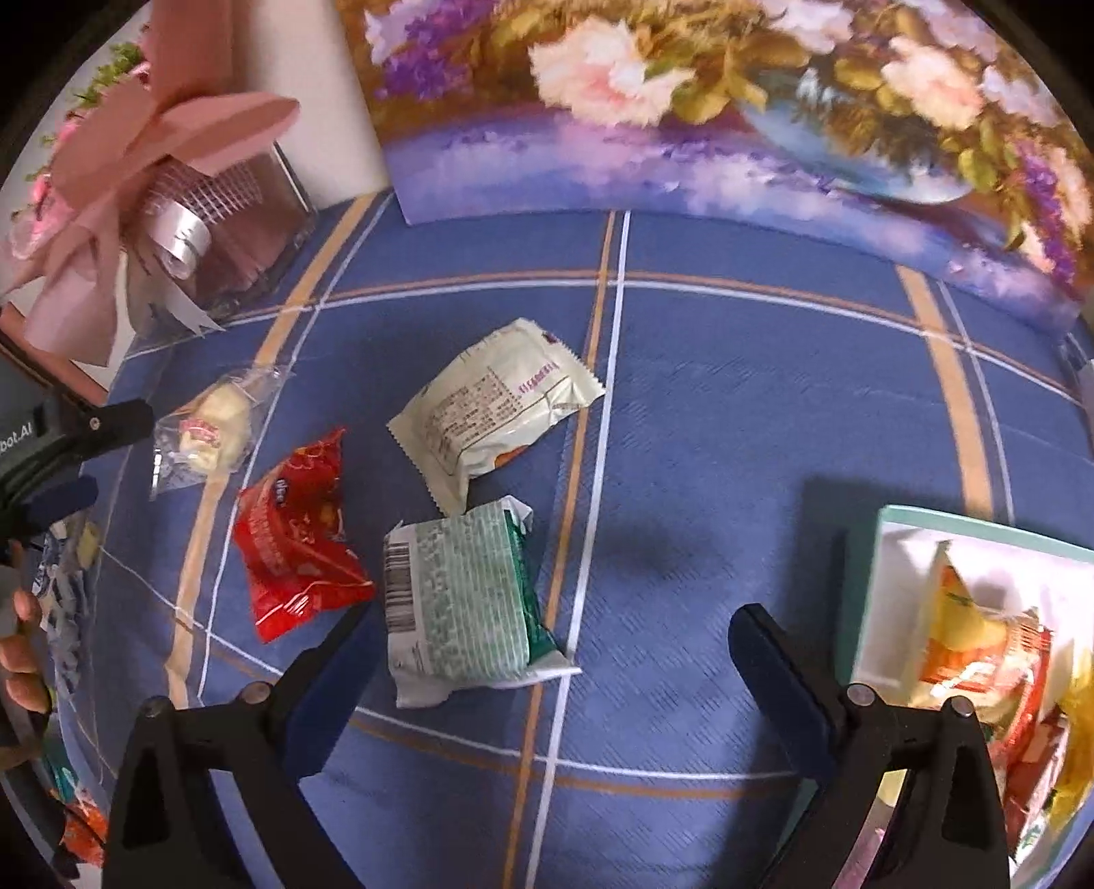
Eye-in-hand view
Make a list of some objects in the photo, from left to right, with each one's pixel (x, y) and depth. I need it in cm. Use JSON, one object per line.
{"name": "white snack package", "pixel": [212, 435], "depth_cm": 17.4}
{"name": "red snack package", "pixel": [288, 532], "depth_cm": 13.0}
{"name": "white snack package", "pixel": [461, 605], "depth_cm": 13.2}
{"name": "white snack package", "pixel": [508, 389], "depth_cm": 16.9}

